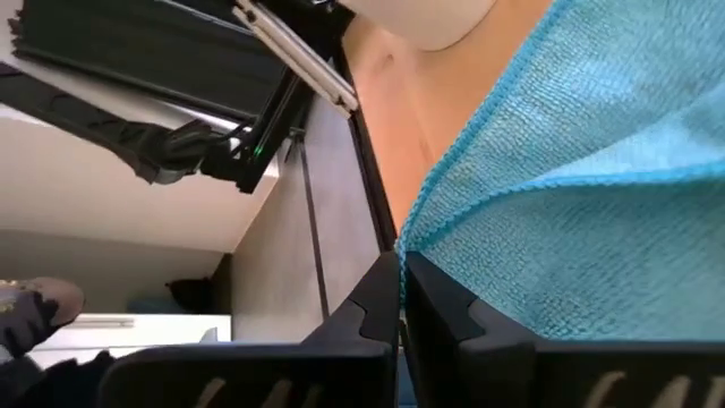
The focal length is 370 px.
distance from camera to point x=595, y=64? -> Maybe 0.14 m.
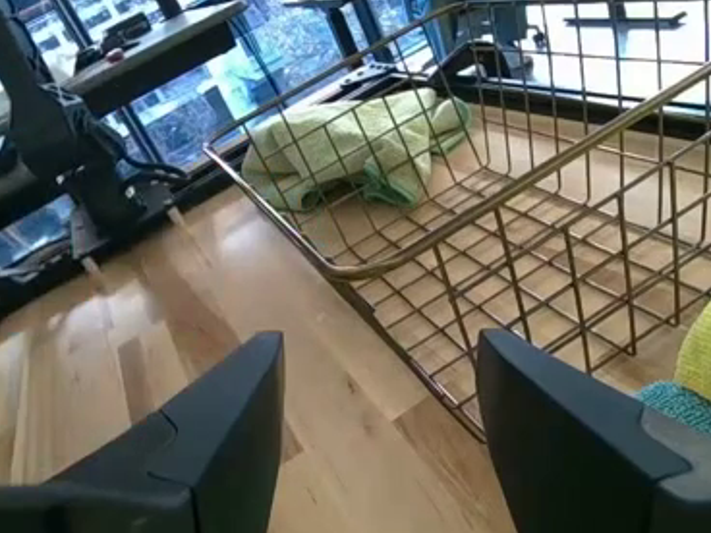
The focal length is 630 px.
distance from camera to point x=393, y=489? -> Maybe 0.28 m.
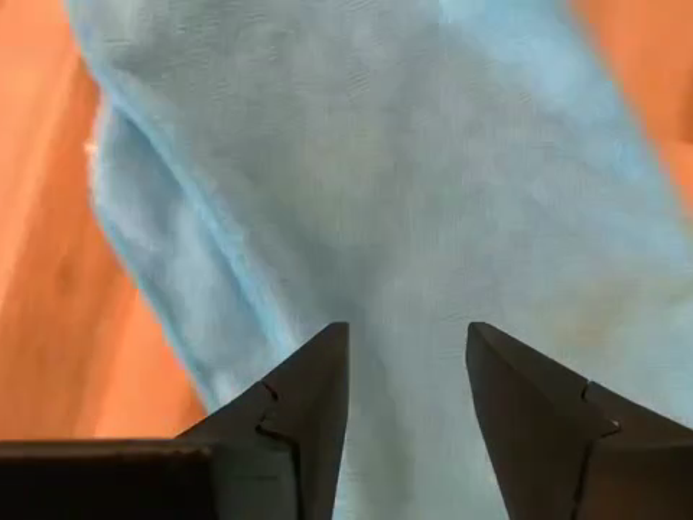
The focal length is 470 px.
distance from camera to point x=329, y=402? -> Maybe 0.08 m.
